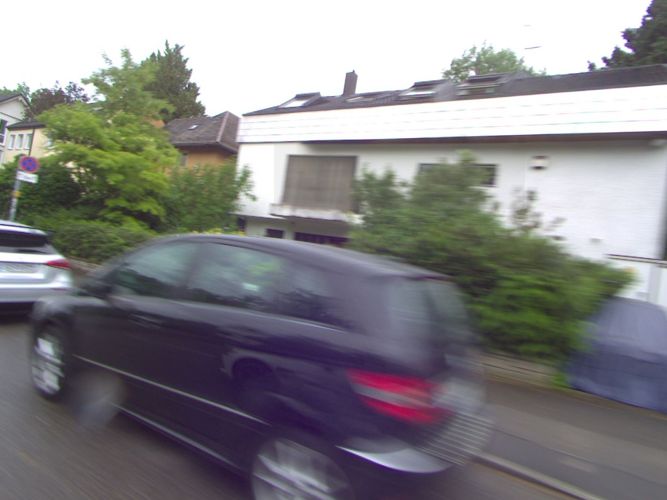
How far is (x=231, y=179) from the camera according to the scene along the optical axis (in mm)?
13518

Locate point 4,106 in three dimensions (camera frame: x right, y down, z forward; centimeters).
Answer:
(-3142, -1315, 3963)

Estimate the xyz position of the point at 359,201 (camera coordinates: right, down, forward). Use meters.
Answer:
(0.52, -0.95, 8.42)

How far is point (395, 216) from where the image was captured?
26.5 feet

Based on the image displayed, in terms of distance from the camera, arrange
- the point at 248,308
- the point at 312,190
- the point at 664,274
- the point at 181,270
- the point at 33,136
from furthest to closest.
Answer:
the point at 33,136 > the point at 312,190 > the point at 664,274 > the point at 248,308 > the point at 181,270

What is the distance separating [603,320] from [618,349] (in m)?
0.73

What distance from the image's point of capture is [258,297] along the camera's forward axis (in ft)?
14.4

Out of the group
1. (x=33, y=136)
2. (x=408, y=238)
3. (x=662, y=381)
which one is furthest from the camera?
(x=33, y=136)

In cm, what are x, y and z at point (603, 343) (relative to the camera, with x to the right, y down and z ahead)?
(385, 129, 583)

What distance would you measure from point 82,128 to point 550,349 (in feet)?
45.6

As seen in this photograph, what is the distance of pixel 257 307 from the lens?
14.5 feet

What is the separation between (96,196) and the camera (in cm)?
1432

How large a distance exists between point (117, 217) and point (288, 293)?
45.9 ft

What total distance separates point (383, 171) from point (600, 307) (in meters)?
4.57

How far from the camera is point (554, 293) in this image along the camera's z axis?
19.0ft

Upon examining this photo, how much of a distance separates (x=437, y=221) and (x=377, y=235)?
4.03ft

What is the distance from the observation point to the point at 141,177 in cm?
1376

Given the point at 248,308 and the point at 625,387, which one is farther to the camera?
the point at 625,387

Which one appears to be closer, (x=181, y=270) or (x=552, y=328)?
(x=181, y=270)

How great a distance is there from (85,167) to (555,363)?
14712 millimetres

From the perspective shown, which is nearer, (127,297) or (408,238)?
(127,297)

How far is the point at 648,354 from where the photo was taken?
5.56 metres

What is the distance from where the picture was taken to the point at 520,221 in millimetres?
10026
